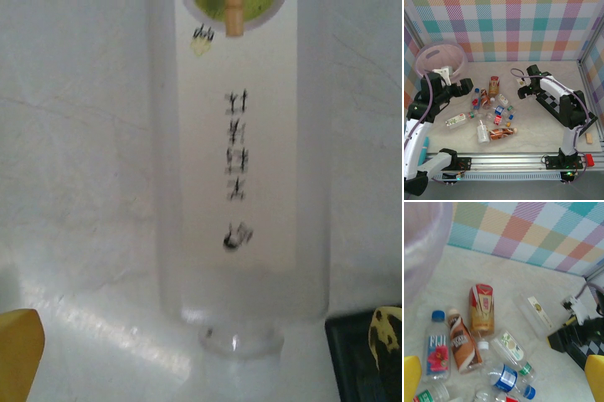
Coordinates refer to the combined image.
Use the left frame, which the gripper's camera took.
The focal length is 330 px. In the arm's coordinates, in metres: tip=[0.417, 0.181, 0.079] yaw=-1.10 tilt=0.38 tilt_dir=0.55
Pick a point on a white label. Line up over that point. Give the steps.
White label: at (238, 168)
Going straight down, the gripper lands at: (206, 312)
Offset right in the picture ~ 0.010 m
Offset up in the picture ~ 0.044 m
Picture right, in the arm's axes = (cos(yaw), sin(yaw)) = (cos(-1.10), sin(-1.10)) = (0.454, -0.891)
Picture up, in the arm's axes = (-sin(yaw), cos(yaw)) = (0.891, 0.454)
Move = offset right * picture right + offset up * picture up = 0.010 * (0.454, -0.891) + 0.044 * (0.891, 0.454) = (0.044, 0.011) m
New position = tip + move = (0.417, 0.181) + (0.044, 0.011) = (0.461, 0.192) m
Distance to move = sqrt(0.044**2 + 0.011**2) = 0.045 m
Lined up before the move (within 0.02 m)? 0.045 >= 0.02, so no
